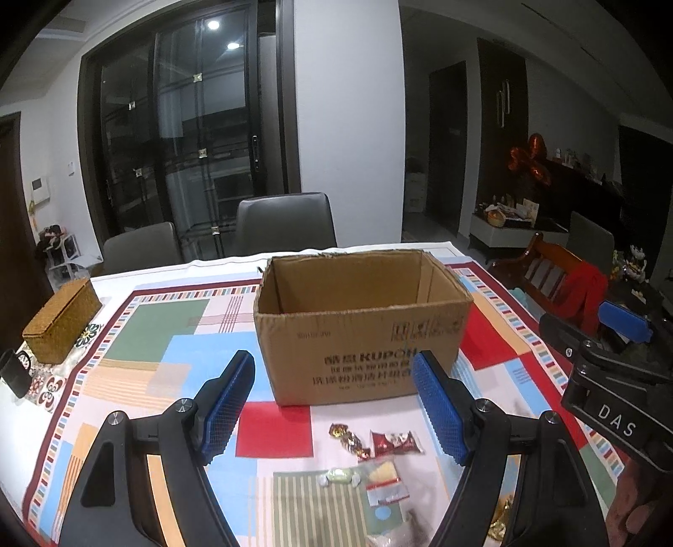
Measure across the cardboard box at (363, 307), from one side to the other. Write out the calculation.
Physical size ~ 19.8 cm
Edges: (360, 253), (368, 399)
Size in the image = sqrt((368 - 360)**2 + (399 - 253)**2) = 146 px
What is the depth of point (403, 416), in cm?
29.0
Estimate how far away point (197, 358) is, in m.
0.379
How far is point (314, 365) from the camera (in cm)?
26.5
